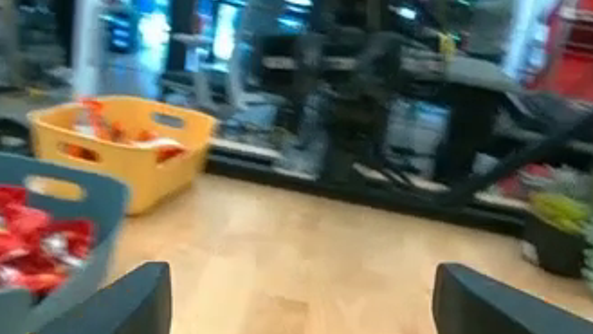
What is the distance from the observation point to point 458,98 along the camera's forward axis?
1.184 meters

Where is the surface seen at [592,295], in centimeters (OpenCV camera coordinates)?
(30.6, 13.4, 62.0)

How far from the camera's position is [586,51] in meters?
2.496

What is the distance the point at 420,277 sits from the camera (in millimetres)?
583

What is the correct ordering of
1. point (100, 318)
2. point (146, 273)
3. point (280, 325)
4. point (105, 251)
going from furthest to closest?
point (280, 325), point (105, 251), point (146, 273), point (100, 318)

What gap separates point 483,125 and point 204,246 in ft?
2.590

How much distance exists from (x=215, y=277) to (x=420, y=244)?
0.267 m

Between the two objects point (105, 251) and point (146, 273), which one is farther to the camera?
point (105, 251)

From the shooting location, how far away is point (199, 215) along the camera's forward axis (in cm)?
62.2

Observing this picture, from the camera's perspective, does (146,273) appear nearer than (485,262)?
Yes

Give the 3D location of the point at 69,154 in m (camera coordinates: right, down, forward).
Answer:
(-0.224, -0.012, 0.563)

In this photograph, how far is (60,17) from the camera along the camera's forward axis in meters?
4.227

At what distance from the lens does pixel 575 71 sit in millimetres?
2514

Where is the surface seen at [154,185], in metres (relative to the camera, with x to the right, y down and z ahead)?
(-0.145, 0.019, 0.586)

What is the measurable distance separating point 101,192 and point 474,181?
1.606ft

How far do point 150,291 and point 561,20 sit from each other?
2.715 meters

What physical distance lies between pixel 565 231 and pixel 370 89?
272 millimetres

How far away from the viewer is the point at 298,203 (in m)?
0.720

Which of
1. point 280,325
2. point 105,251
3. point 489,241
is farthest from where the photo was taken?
point 489,241

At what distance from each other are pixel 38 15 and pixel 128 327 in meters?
4.702

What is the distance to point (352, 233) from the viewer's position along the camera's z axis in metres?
0.661

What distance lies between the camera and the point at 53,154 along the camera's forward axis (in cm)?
56.9

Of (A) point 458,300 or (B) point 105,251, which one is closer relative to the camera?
(A) point 458,300
